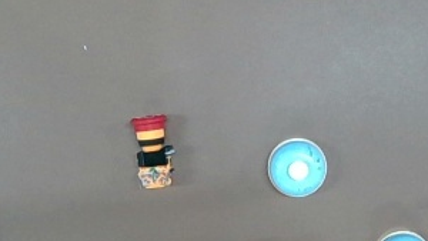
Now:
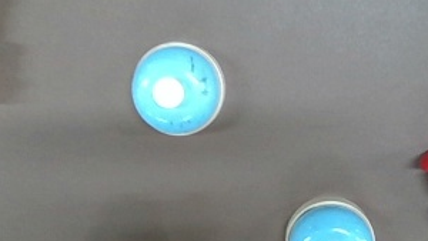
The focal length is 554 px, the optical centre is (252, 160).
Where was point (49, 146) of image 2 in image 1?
[212, 210]
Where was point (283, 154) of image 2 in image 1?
[366, 203]
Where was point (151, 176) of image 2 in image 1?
[281, 224]
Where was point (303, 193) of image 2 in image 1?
[381, 227]
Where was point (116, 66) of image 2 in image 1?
[255, 155]
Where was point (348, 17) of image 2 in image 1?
[401, 114]
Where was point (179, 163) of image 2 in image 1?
[298, 214]
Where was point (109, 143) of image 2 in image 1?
[252, 205]
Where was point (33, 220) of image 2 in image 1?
out of view
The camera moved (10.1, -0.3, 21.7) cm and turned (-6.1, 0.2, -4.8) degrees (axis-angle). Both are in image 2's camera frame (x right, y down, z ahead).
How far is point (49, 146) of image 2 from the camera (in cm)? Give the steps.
In image 1: (212, 210)
Lens distortion: small
With the camera's turn undone = (212, 210) rotated by (6.1, -0.2, 4.8) degrees = (209, 147)
Disparity in x = 209 − 49 = 160 px
Pixels from centre = 209 − 252 = -43 px
Depth = (focal length × move right − pixels from centre × move ahead) / disparity = (554 × 10.1 − (-43) × 21.7) / 160 = (5595.4 − (-933.1)) / 160 = 6528.5 / 160 = 40.8 cm
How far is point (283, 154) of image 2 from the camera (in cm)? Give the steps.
In image 1: (366, 203)
Lens distortion: small
With the camera's turn undone = (366, 203) rotated by (6.1, -0.2, 4.8) degrees = (362, 153)
Disparity in x = 362 − 283 = 79 px
Pixels from centre = 362 − 252 = 110 px
Depth = (focal length × move right − pixels from centre × move ahead) / disparity = (554 × 10.1 − 110 × 21.7) / 79 = (5595.4 − 2387) / 79 = 3208.4 / 79 = 40.6 cm
